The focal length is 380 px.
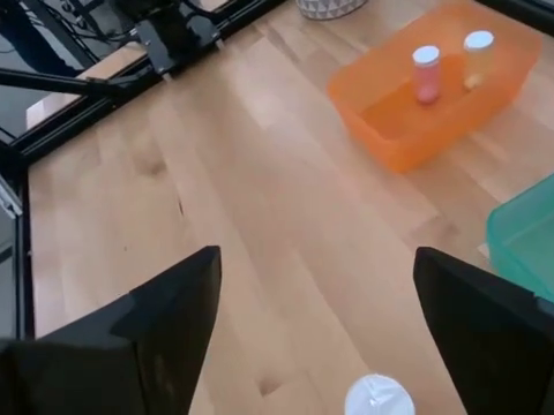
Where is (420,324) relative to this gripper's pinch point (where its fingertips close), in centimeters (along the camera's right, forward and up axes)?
(11.3, 21.5, -8.4)

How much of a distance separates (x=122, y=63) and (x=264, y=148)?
17.65 inches

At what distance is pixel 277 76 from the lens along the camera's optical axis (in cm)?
57.2

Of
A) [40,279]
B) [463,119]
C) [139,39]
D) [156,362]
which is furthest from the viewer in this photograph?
[139,39]

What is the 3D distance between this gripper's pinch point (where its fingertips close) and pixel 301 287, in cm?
27.9

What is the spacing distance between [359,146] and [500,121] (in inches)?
6.03

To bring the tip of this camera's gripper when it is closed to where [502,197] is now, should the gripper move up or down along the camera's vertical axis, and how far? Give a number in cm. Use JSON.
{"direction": "up", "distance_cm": 2.8}

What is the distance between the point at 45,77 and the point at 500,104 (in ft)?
2.162

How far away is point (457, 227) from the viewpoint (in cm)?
35.7

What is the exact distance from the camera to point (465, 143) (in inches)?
15.77

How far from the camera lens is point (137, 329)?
64mm

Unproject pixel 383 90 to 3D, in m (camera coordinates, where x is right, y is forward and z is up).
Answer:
(0.133, 0.464, 0.146)

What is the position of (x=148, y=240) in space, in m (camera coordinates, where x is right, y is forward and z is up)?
(-0.166, 0.487, -0.042)

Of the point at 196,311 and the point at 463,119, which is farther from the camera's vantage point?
the point at 463,119

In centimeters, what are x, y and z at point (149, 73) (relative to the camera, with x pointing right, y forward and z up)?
(-22.6, 66.9, 23.9)

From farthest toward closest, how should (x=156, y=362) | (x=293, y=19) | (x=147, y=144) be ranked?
1. (x=293, y=19)
2. (x=147, y=144)
3. (x=156, y=362)

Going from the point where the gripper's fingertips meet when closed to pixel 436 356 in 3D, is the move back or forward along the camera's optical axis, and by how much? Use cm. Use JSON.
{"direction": "forward", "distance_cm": 19.8}

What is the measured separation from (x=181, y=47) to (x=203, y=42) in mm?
41

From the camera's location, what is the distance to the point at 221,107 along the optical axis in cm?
58.0

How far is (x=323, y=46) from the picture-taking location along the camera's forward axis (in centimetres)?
57.3

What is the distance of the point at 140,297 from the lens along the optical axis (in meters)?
0.077

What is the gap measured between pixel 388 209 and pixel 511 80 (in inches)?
7.11

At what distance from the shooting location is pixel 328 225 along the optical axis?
1.335 feet

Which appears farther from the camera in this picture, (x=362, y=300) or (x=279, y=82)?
(x=279, y=82)

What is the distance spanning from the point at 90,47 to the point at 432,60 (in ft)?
6.525

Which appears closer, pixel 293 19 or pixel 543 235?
pixel 543 235

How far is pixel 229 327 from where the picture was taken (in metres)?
0.384
